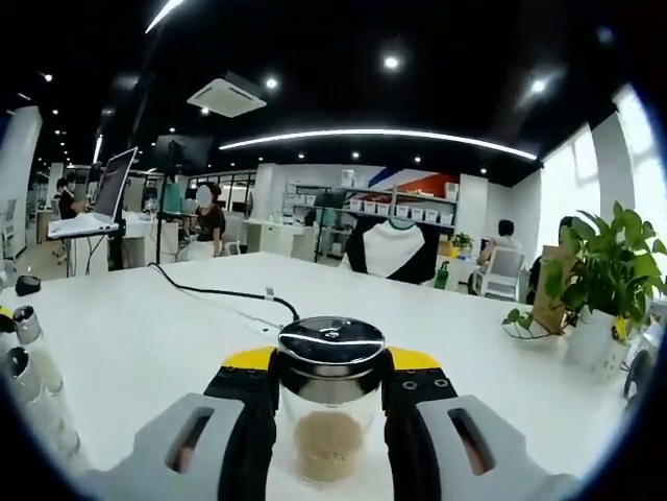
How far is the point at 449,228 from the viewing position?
4.027 metres

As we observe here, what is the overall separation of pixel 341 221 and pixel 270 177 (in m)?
2.058

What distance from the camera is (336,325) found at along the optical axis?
116mm

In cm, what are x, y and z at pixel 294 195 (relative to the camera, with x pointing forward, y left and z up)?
(522.9, 90.9, 133.5)

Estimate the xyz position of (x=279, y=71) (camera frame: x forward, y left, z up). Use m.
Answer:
(2.176, 0.695, 2.402)

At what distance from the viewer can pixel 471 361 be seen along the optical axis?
28.7 centimetres

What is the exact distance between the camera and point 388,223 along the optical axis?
3.355 feet

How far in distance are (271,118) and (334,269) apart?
12.769 feet

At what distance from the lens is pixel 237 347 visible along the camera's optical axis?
27.4cm

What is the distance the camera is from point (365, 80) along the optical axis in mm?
2286

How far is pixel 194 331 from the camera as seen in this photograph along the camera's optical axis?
28.1 cm

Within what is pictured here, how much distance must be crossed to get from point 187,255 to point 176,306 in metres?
1.772

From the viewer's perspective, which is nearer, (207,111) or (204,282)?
(204,282)

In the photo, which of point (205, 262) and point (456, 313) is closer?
point (456, 313)

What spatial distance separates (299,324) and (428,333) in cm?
38.2

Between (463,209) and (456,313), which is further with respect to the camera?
(463,209)

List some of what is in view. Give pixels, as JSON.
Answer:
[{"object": "white table", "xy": [136, 334]}, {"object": "black cable", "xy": [223, 292]}, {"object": "potted plant", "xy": [606, 278]}, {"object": "laptop", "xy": [99, 205]}]

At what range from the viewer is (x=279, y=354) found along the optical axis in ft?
0.308
